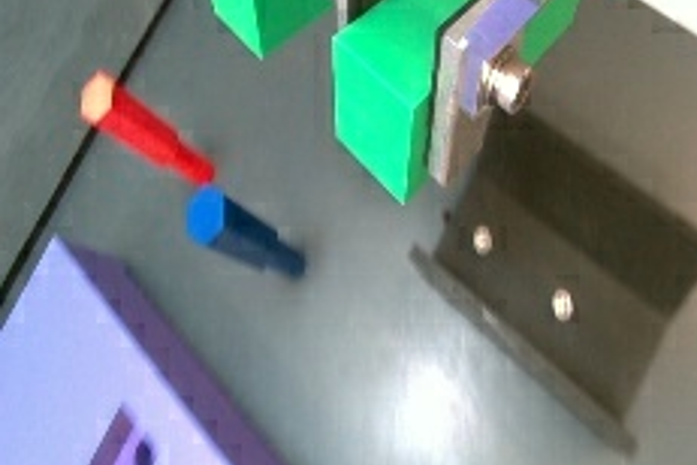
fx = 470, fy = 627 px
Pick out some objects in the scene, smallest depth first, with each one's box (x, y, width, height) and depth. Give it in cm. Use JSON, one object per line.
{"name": "blue plastic peg", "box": [187, 184, 118, 94], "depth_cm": 21.8}
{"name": "red plastic peg", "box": [81, 69, 133, 115], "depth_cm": 25.0}

